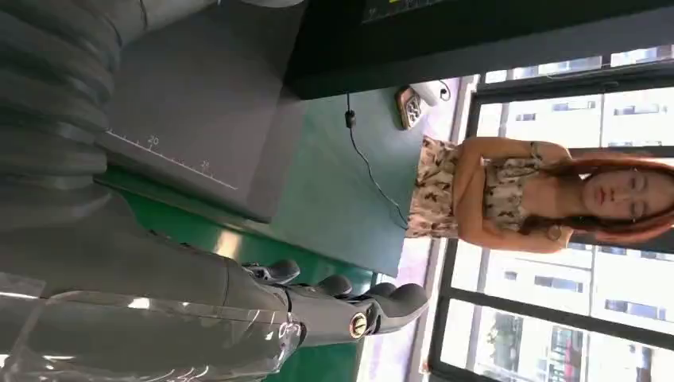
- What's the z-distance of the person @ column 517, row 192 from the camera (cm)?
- 101.1 cm
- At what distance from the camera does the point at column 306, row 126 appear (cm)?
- 45.4 cm
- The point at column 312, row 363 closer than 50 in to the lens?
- Yes
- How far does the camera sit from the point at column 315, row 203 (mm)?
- 486 mm
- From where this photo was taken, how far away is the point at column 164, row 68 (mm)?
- 275 mm
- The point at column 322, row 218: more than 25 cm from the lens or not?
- Yes
